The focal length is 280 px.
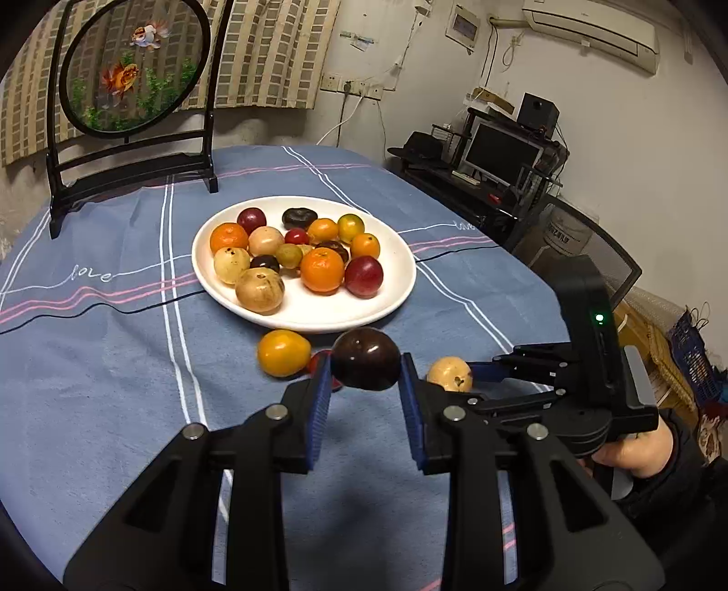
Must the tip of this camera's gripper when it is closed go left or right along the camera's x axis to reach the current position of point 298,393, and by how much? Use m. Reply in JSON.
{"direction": "left", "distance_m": 0.022}

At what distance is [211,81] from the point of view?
35.0 centimetres

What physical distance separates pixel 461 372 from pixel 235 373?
0.599ft

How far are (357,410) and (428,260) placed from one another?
25.0 cm

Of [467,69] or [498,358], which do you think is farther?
[467,69]

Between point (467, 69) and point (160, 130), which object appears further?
point (467, 69)

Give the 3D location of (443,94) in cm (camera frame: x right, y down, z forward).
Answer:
(46.5, -112.2, 128.7)

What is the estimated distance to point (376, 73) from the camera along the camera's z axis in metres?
1.073

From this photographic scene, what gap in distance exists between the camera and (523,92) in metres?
1.127

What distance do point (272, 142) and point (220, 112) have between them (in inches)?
11.27

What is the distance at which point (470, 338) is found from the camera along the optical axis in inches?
11.34

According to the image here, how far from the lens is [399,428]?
0.195 m

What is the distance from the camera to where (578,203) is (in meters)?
1.118

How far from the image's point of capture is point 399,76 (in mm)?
1130

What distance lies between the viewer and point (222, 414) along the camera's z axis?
0.549 feet

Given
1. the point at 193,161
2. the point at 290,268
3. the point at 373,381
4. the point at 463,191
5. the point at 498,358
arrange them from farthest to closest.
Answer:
the point at 463,191, the point at 193,161, the point at 290,268, the point at 498,358, the point at 373,381

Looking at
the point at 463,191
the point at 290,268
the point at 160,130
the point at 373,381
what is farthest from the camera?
the point at 463,191

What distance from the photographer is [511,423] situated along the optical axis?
131 mm

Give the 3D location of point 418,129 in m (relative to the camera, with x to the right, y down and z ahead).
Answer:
(0.316, -0.912, 1.395)

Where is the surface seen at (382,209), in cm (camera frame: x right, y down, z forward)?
(3.4, -13.9, 47.9)

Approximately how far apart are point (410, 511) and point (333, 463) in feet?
0.210

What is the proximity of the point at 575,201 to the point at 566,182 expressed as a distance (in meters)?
0.113

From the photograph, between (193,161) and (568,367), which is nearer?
(568,367)

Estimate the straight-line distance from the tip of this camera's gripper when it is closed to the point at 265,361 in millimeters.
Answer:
96

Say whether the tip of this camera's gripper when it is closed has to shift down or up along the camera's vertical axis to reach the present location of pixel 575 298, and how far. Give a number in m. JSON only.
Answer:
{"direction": "up", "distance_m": 0.030}

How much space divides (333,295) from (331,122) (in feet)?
3.837

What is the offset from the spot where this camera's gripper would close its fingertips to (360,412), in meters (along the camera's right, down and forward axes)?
(-0.002, 0.061, 0.070)
